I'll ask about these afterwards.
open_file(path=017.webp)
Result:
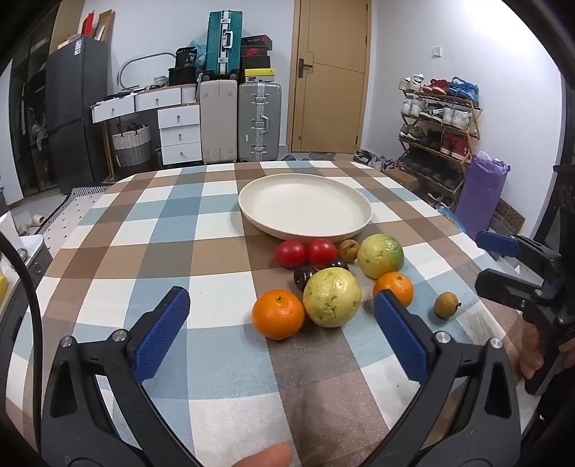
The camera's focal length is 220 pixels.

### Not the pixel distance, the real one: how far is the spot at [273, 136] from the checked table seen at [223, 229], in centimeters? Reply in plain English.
Just about 161 centimeters.

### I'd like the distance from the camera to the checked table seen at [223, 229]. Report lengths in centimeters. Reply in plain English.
It's roughly 29 centimeters from the lens.

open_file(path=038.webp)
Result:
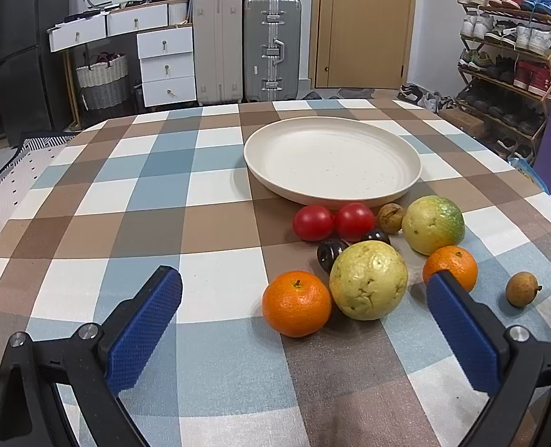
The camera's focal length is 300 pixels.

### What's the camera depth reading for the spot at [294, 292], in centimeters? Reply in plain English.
Close to 16 centimeters.

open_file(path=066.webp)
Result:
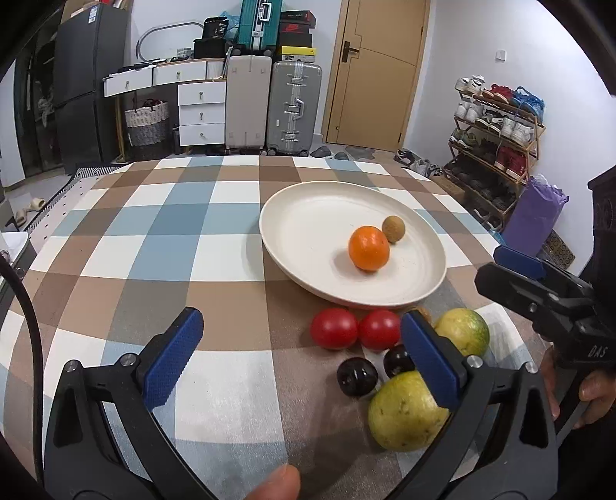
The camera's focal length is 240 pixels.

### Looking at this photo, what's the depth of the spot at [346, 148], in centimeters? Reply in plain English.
I'd estimate 213 centimeters.

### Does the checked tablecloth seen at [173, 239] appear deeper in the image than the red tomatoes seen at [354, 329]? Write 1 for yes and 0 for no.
1

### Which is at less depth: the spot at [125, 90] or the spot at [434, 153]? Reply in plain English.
The spot at [125, 90], by the look of it.

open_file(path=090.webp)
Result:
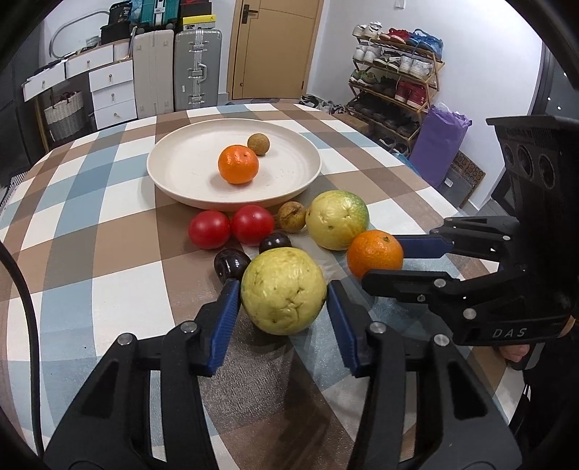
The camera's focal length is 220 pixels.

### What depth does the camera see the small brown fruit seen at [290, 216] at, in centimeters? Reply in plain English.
18 centimeters, roughly.

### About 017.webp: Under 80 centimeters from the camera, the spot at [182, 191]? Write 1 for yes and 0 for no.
1

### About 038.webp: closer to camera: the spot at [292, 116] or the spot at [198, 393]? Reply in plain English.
The spot at [198, 393] is closer to the camera.

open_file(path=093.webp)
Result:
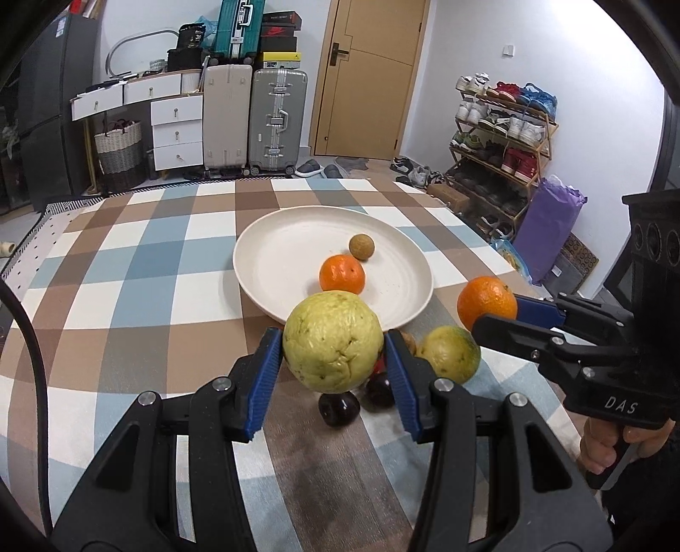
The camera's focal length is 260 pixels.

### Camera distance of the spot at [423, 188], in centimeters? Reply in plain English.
Approximately 185 centimeters.

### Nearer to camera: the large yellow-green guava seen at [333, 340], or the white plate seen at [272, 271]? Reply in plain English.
the large yellow-green guava

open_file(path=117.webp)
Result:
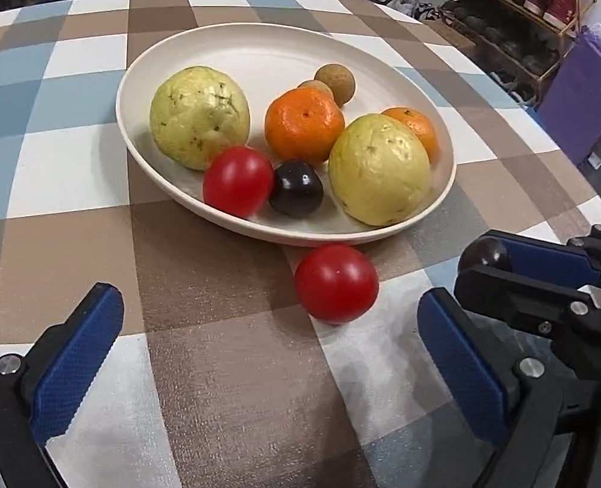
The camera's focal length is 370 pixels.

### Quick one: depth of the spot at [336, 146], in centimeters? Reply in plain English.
Its depth is about 16 centimeters.

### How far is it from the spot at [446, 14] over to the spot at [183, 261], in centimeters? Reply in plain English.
Around 181 centimeters.

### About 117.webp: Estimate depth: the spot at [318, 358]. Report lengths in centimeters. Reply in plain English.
The depth is 14 centimeters.

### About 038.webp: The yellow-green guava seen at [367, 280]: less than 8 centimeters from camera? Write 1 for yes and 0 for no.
0

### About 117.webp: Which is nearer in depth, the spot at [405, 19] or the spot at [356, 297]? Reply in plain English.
The spot at [356, 297].

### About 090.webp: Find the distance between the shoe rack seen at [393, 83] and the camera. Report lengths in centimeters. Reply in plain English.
Roughly 122 centimeters from the viewpoint.

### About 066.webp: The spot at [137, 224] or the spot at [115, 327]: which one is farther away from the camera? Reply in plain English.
The spot at [137, 224] is further.

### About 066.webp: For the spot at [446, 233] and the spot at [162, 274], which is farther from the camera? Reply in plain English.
I'd go with the spot at [446, 233].

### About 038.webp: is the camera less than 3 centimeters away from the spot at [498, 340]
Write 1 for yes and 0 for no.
0

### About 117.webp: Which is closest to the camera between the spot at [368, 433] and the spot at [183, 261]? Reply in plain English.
That would be the spot at [368, 433].

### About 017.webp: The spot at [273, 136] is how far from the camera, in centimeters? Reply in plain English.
172 centimeters, roughly.

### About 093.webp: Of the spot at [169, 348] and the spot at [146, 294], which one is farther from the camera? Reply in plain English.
the spot at [146, 294]

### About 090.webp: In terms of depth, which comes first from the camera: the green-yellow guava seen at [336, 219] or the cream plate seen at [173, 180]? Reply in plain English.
The nearer one is the green-yellow guava.

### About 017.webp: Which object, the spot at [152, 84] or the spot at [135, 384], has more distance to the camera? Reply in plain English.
The spot at [152, 84], by depth.

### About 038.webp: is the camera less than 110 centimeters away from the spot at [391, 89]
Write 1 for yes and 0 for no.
0

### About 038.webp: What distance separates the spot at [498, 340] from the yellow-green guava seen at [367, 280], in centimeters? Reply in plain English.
They're about 9 centimeters apart.

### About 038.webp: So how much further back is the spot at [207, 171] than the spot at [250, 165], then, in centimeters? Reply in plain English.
Around 5 centimeters, I think.

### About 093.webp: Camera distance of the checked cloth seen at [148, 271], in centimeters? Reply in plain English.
23 centimeters.

